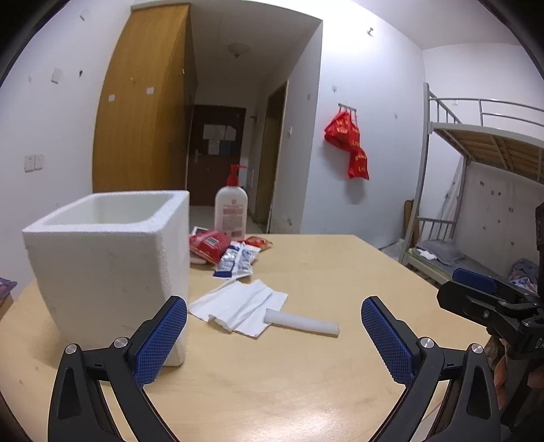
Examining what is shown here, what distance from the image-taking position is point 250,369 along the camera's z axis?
0.20 m

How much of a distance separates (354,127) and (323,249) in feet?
4.88

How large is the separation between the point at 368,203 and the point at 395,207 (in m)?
0.47

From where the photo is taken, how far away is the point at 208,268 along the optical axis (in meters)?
0.41

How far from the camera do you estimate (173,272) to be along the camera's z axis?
0.590ft

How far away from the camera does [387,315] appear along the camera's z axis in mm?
86

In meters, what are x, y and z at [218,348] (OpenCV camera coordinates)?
(-0.067, 0.137, 0.224)

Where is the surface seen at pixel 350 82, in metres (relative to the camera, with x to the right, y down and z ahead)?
(0.714, -1.426, 1.457)

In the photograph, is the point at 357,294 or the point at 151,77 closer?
the point at 357,294

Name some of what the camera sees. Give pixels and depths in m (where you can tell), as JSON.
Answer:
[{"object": "wardrobe", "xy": [142, 112], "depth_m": 1.191}, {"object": "bunk bed", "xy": [492, 142]}, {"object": "wooden table", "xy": [306, 374], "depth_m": 0.201}, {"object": "white foam cylinder", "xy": [302, 322], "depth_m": 0.274}, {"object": "white foam box", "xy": [112, 268], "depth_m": 0.127}]

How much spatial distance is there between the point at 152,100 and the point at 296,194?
1538 mm

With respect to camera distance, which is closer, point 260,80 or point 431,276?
point 431,276

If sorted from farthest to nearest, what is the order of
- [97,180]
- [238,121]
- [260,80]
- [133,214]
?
[238,121], [260,80], [97,180], [133,214]

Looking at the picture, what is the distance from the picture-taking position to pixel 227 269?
0.39 m

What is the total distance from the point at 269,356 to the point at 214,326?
0.09 metres

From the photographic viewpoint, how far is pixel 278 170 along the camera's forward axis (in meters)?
2.35

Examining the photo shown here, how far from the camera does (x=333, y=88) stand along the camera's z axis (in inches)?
56.86

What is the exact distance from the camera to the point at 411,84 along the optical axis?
1.60m
